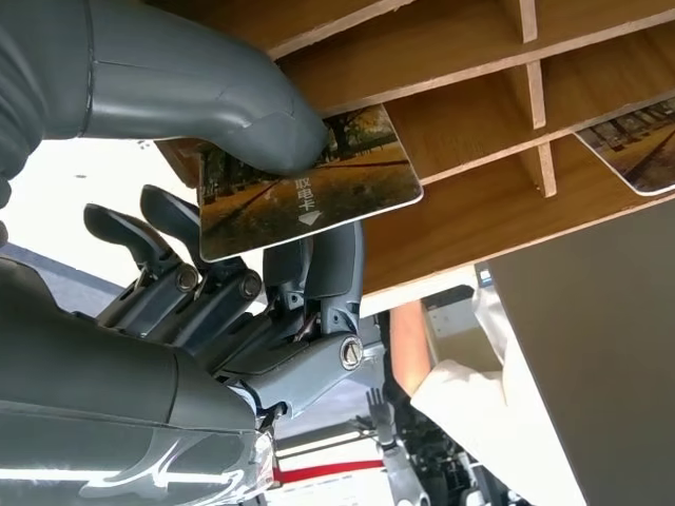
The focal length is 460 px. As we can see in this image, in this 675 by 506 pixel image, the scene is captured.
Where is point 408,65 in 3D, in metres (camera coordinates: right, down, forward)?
(0.019, -0.051, 0.125)

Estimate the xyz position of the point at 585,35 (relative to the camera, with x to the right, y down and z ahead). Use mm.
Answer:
(63, -56, 119)

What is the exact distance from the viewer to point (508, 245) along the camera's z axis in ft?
0.520

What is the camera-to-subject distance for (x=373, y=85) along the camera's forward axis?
4.87 inches

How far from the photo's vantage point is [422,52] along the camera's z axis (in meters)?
0.126

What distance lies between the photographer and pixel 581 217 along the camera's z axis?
0.504ft

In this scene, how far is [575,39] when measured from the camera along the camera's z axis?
4.69 inches

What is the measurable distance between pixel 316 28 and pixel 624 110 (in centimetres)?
9.4

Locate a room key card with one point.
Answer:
[310,190]

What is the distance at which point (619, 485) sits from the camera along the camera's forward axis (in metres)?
0.214

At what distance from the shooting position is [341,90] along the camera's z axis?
0.125 metres

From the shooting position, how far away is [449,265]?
164mm
